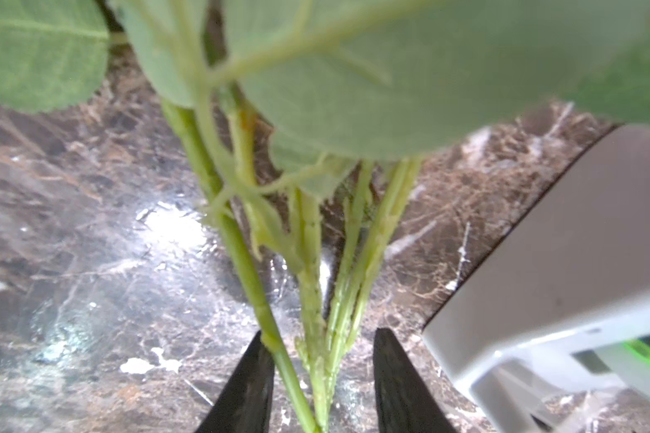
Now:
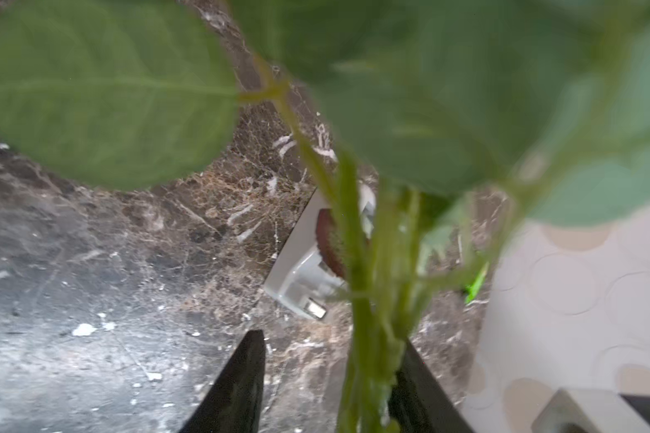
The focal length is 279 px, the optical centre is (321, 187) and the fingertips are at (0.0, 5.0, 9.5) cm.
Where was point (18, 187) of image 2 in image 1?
out of view
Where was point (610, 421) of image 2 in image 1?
out of view
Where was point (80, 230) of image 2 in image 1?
[95, 224]
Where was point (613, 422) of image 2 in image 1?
out of view
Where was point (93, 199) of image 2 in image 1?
[103, 167]
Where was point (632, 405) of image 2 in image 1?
out of view
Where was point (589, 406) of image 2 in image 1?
out of view
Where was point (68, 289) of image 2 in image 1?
[99, 314]
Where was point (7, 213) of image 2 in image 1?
out of view
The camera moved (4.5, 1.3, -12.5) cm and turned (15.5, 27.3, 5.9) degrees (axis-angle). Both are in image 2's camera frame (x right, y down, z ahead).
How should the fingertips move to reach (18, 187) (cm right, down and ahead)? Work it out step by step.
In image 1: out of view, so can't triangulate
Depth by eye ≈ 14.6 cm
Right of the camera = (x − centre x) × depth / focal length = (18 − 321) × 14.6 / 279 = -15.9 cm
Down from the camera = (y − centre y) × depth / focal length = (187 − 187) × 14.6 / 279 = 0.0 cm
Offset = (right, down, depth) − fingertips = (-15.9, 0.0, 14.6) − (0.0, 5.0, 9.5) = (-15.9, -5.0, 5.1) cm
Would the fingertips close on that exact spot? no
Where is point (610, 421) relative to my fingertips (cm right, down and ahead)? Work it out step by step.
In image 1: out of view, so can't triangulate
Depth by eye ≈ 8.7 cm
Right of the camera ≈ 9.1 cm
Down from the camera ≈ 6.9 cm
Offset = (right, down, depth) − fingertips = (9.1, 6.9, 8.7) − (0.0, 5.0, 9.5) = (9.1, 1.9, -0.8) cm
Would the fingertips close on that exact spot? no
